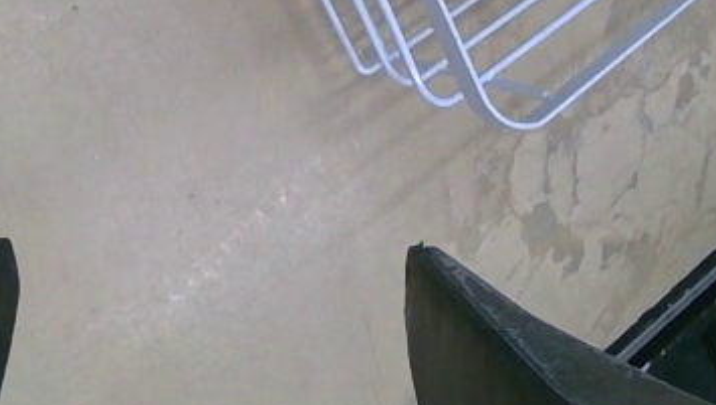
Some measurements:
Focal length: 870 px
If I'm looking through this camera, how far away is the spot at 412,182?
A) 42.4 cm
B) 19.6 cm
A)
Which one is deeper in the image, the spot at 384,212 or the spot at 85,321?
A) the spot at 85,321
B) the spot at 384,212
B)
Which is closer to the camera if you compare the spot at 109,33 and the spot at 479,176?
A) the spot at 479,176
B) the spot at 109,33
B)
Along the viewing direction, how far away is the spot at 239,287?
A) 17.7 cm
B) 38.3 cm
B)
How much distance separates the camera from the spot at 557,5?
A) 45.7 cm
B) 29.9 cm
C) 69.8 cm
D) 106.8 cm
A)
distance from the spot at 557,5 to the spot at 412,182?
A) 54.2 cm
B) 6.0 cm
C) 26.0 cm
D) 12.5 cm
D)
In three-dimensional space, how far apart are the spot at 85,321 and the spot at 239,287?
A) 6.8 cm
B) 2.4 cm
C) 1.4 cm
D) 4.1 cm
A)
